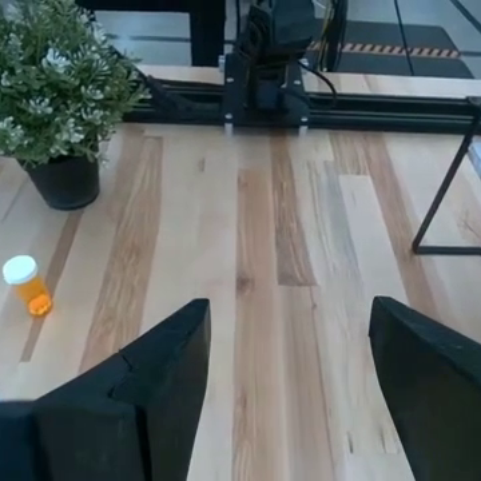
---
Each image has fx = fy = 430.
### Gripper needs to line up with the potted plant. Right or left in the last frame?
Left

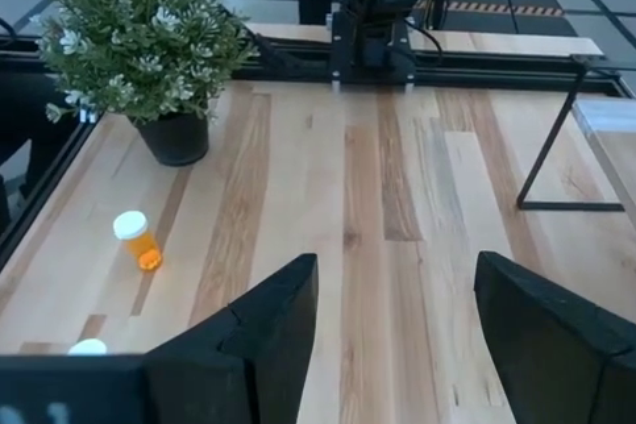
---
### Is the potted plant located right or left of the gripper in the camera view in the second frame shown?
Left

